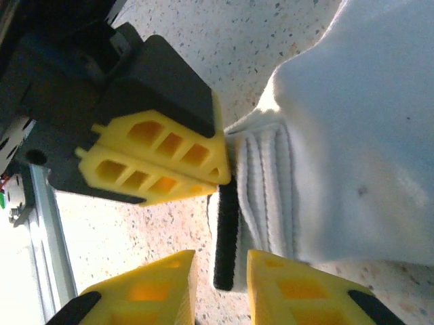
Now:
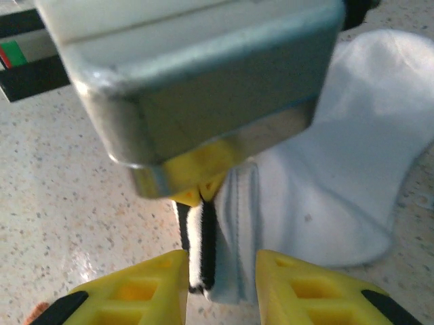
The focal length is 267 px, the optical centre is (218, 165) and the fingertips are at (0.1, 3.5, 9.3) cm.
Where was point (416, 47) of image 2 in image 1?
out of view
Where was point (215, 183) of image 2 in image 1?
[222, 166]
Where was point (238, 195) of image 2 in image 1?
[262, 170]
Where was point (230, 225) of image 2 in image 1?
[254, 210]
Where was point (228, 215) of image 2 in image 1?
[250, 200]
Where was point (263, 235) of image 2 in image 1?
[299, 219]
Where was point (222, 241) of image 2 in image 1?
[245, 231]
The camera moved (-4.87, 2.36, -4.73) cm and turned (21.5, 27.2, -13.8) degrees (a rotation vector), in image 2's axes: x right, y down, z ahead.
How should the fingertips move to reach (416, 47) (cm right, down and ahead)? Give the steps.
In image 1: out of view, so can't triangulate
Depth by eye ≈ 18.8 cm
Right of the camera ≈ 14.2 cm
Down from the camera ≈ -8.5 cm
Offset = (right, down, depth) - fingertips = (14.2, -8.5, 18.8) - (0.1, 3.5, 9.3) = (14.1, -12.0, 9.5) cm
Between the fingers? no
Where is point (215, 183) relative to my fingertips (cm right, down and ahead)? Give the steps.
In image 1: (222, 166)
Lens distortion: small
Without the rotation = (222, 166) rotated by (-21.5, -27.2, 13.8) degrees = (65, 262)
Disparity in x = 65 - 215 = -150 px
Pixels from centre = 65 - 218 = -153 px
Depth = (focal length · move right - pixels from centre · move ahead) / disparity = (267 · (-4.87) - (-153) · (-4.73)) / (-150) = (-1300.29 - 723.69) / (-150) = -2023.98 / (-150) = 13.5 cm
Right of the camera = (x - centre x) · depth / focal length = (215 - 218) · 13.5 / 267 = -0.2 cm
Down from the camera = (y - centre y) · depth / focal length = (183 - 165) · 13.5 / 267 = 0.9 cm
Offset = (right, down, depth) - fingertips = (-0.2, 0.9, 13.5) - (0.1, 3.5, 9.3) = (-0.3, -2.6, 4.2) cm
Between the fingers? no
